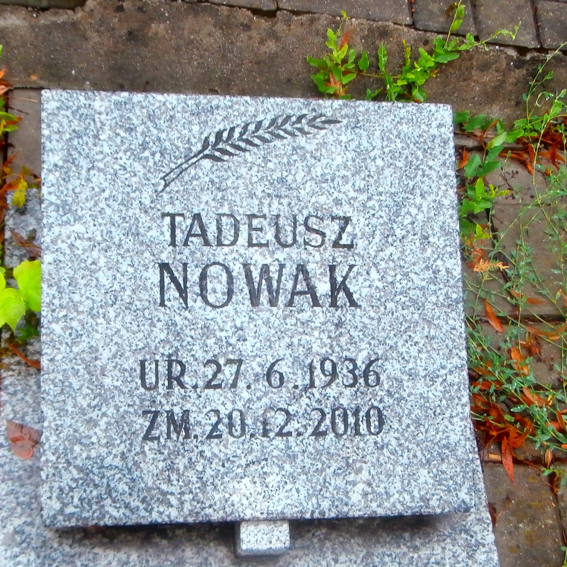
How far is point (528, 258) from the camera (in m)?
1.36
